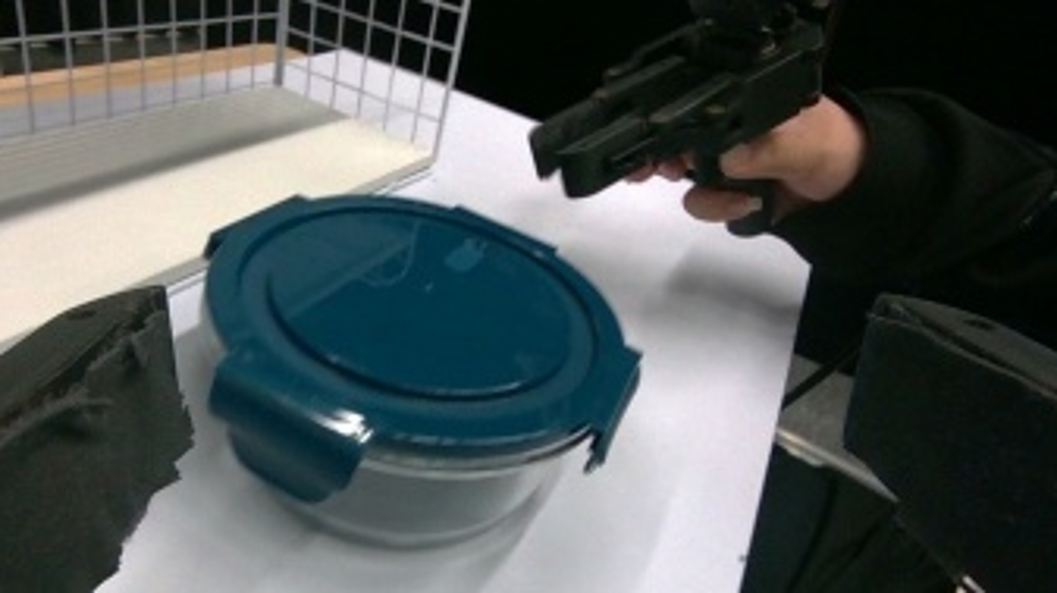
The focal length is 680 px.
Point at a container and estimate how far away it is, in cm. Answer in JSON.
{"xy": [409, 356], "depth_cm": 20.9}
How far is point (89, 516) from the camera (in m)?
0.07
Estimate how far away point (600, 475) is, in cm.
28.0
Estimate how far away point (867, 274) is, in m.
0.40
